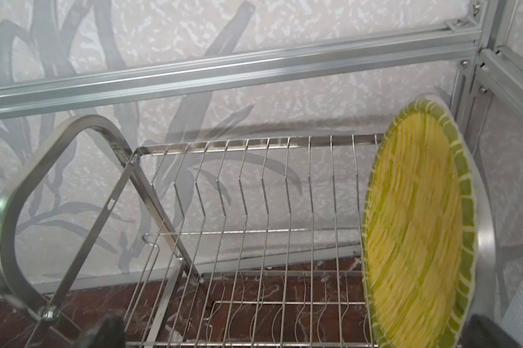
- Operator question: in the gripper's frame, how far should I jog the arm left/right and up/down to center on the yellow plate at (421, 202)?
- right: 10.1 cm, down: 6.8 cm
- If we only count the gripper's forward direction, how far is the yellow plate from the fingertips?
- 14.4 cm
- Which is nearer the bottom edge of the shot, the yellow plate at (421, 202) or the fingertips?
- the fingertips
